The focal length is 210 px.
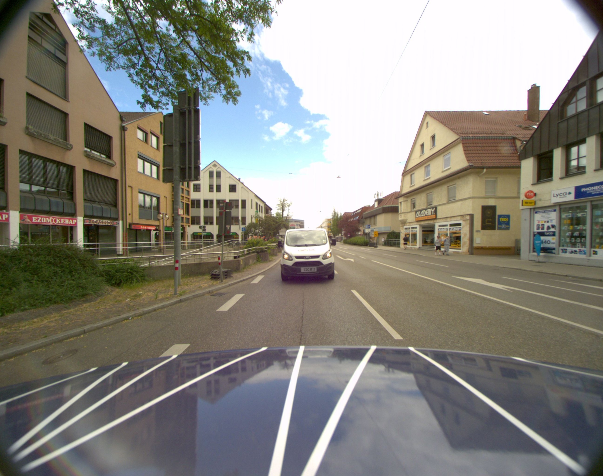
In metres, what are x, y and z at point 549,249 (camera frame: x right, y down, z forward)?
(13.89, 0.49, 11.92)

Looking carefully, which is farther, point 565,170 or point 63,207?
point 63,207

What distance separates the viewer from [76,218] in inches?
565

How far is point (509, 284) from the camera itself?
7.20 metres

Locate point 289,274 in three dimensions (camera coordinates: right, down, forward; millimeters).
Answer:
(-427, 1145, 7048)

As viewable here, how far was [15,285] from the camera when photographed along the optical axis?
4.52 metres

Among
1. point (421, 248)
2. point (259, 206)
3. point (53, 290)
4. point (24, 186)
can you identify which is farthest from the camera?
point (259, 206)

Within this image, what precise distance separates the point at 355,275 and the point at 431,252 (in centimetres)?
1612

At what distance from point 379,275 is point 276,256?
1061 centimetres

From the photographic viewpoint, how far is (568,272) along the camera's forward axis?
31.4ft

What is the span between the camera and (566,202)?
1097cm

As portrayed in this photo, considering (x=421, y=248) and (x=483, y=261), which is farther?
(x=421, y=248)

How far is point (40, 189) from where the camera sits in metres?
14.4

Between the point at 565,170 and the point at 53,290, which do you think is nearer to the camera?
the point at 53,290

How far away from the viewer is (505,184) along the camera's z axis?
17.1 m

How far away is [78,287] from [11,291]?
0.98 meters

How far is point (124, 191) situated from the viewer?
18.1 meters

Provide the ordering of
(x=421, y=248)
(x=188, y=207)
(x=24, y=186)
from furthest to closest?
(x=188, y=207) > (x=421, y=248) > (x=24, y=186)

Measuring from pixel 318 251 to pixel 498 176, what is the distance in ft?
61.6

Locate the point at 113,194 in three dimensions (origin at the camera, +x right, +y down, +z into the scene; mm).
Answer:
(-15556, -3756, 17391)

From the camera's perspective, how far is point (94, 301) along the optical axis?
5220 millimetres

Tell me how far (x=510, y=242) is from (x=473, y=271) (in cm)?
1120

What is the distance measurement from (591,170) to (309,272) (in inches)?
571
